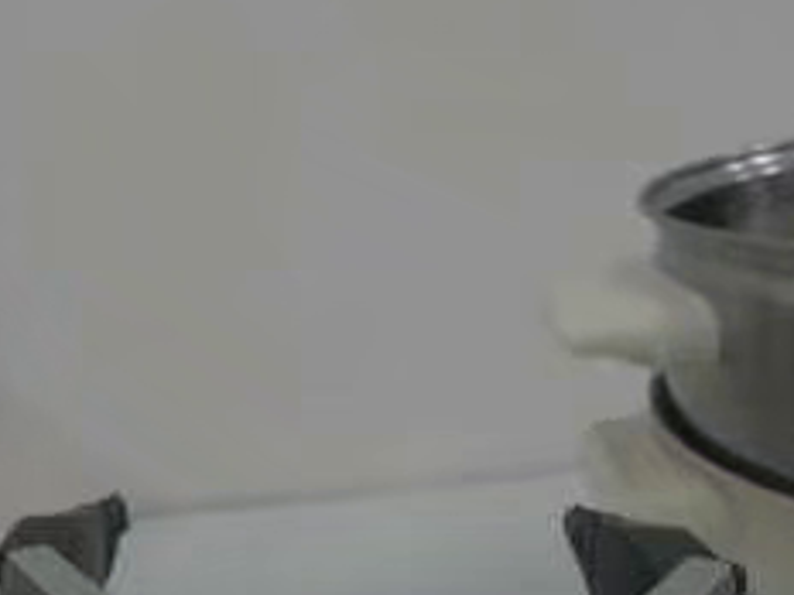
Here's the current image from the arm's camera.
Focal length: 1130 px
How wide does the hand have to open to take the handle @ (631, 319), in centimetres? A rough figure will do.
5
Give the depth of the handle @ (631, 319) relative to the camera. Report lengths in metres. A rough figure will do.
0.33
